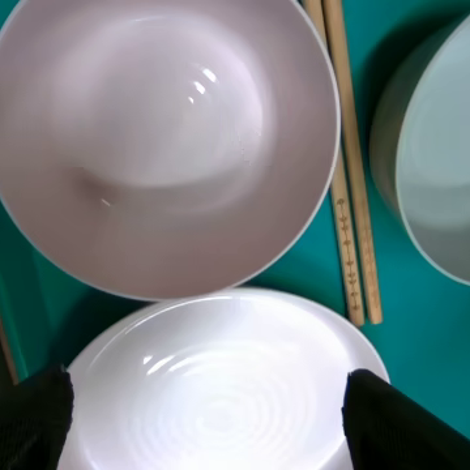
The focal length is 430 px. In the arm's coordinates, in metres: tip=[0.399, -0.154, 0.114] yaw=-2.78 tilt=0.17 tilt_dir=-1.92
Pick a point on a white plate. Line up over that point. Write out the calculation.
White plate: pixel (210, 379)
Going straight down, the gripper lands at: (182, 240)
Gap right in the image ~ 0.016 m
Gap up in the image ~ -0.086 m
Image right, in the arm's axes = (cos(yaw), sin(yaw)) = (cos(-2.78), sin(-2.78)) = (-0.935, -0.354)
Image up, in the arm's axes = (-sin(yaw), cos(yaw)) = (0.354, -0.935)
Move = gap right * image right + gap up * image up = 0.016 * (-0.935, -0.354) + (-0.086) * (0.354, -0.935) = (-0.045, 0.075) m
New position = tip + move = (0.399, -0.154) + (-0.045, 0.075) = (0.354, -0.079) m
Length of the move = sqrt((-0.045)**2 + 0.075**2) = 0.087 m
Lined up to begin with (within 0.02 m)? 0.087 >= 0.02, so no
